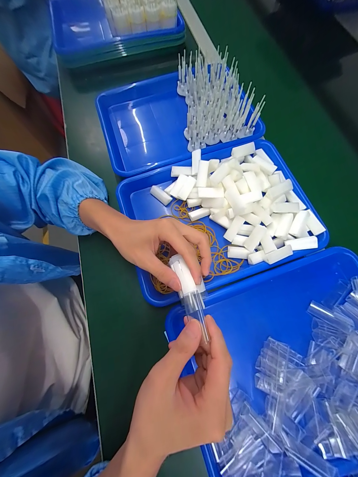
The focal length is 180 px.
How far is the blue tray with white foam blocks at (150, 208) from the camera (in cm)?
33.7
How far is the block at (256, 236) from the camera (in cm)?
31.0
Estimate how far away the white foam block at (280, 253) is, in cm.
29.5
